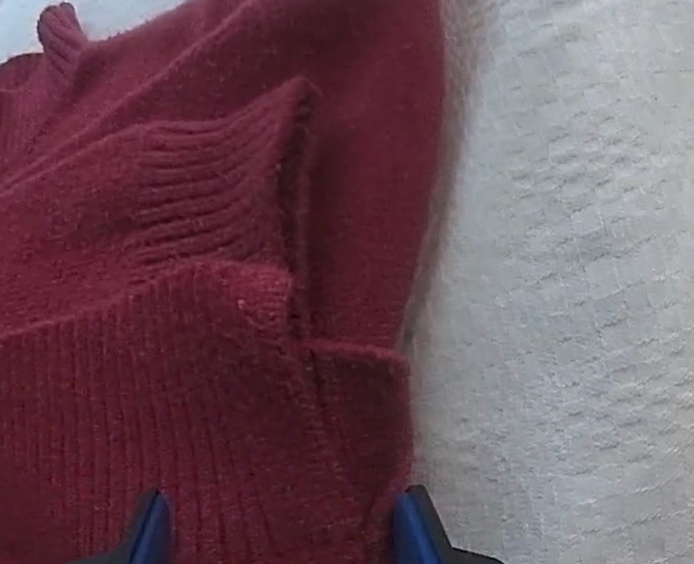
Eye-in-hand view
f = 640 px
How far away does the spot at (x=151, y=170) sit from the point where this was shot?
The distance from the camera to the spot at (x=151, y=170) is 18.6 centimeters.

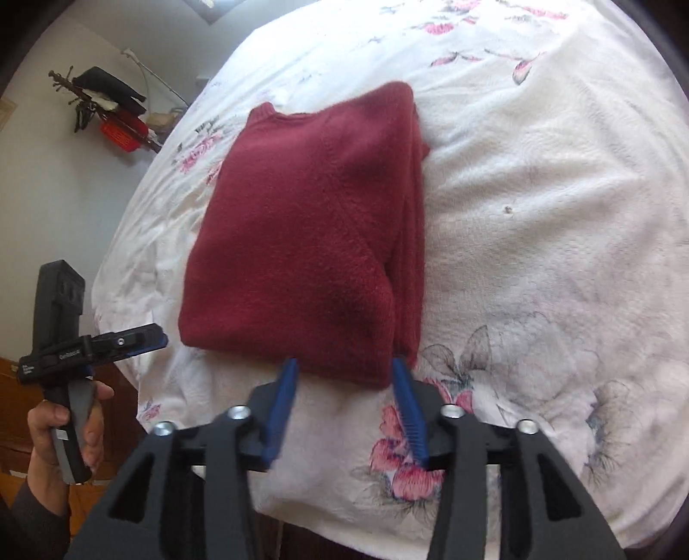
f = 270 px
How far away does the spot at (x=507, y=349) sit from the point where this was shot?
The distance from the camera to the spot at (x=507, y=349) is 14.7 centimeters.

